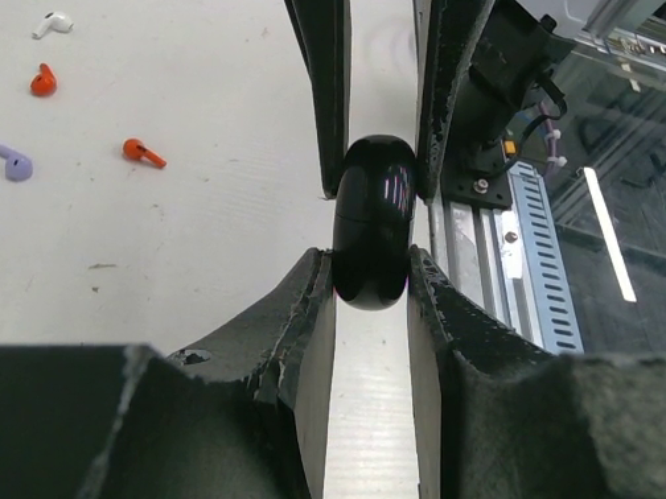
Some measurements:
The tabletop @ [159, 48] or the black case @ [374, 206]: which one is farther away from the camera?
the tabletop

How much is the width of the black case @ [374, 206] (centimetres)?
2.0 cm

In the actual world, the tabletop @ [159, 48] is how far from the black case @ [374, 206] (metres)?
0.405 m

